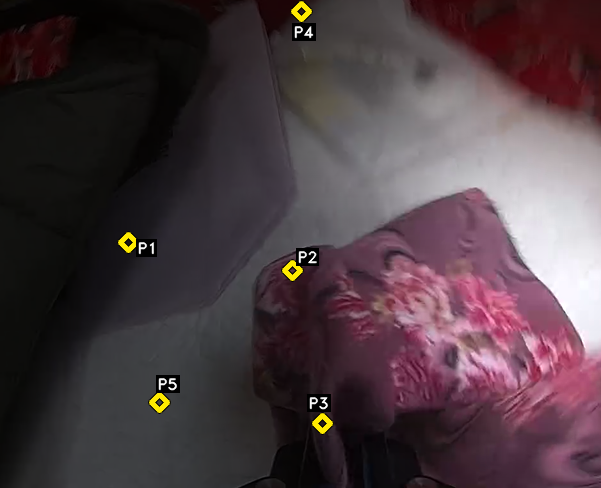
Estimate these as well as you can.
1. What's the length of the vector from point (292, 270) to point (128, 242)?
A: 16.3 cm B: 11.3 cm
A
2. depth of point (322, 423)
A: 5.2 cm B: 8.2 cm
B
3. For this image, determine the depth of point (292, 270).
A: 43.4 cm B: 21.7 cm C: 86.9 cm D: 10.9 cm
D
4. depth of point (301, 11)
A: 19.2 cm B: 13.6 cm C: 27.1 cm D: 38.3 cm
C
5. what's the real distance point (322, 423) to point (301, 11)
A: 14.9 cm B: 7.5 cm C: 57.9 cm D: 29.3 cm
D
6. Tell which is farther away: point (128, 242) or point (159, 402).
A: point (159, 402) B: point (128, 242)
B
